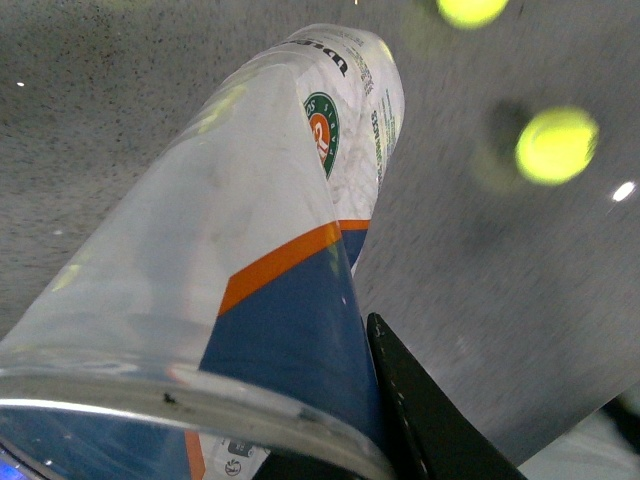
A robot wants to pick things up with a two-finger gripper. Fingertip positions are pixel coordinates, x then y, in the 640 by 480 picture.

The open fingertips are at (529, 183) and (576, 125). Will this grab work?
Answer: Yes

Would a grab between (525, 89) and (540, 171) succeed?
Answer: No

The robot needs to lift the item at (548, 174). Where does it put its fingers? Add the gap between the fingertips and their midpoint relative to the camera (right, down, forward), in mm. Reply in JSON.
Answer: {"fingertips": [[536, 106], [557, 190]], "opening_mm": 83, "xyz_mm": [221, -94, 384]}

